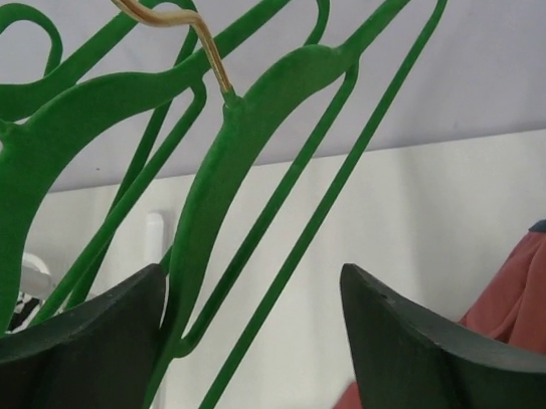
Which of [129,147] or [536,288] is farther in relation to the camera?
[129,147]

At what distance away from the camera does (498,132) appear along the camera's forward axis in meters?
0.633

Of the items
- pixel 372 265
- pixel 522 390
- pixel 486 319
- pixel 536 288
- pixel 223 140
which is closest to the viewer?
pixel 522 390

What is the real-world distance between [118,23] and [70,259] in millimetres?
542

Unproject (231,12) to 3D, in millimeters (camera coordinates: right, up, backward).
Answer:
(-45, 207, -427)

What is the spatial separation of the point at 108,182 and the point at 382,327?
2.321 ft

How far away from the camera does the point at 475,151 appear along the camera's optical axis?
62.4cm

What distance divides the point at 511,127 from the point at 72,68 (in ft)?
2.081

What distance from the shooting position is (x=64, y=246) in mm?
680

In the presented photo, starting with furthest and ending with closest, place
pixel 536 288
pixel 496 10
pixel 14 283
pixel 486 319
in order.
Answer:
pixel 496 10 → pixel 486 319 → pixel 536 288 → pixel 14 283

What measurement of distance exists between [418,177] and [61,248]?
615mm

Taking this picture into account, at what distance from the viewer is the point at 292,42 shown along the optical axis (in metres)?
0.468

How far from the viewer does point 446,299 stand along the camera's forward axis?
53.3 cm

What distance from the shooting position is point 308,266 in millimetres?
587

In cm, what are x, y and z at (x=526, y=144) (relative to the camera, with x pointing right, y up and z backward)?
(39.0, 9.2, -61.5)

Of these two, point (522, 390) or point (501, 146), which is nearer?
point (522, 390)

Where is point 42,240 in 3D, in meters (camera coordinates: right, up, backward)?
(-0.416, -0.066, -0.693)

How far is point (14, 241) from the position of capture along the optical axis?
0.466ft

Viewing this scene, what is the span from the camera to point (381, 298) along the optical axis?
0.105 m

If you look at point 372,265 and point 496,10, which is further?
point 372,265

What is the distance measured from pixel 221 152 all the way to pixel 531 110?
2.047ft

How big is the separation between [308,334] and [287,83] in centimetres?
46.4

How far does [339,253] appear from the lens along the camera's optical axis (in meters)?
0.588
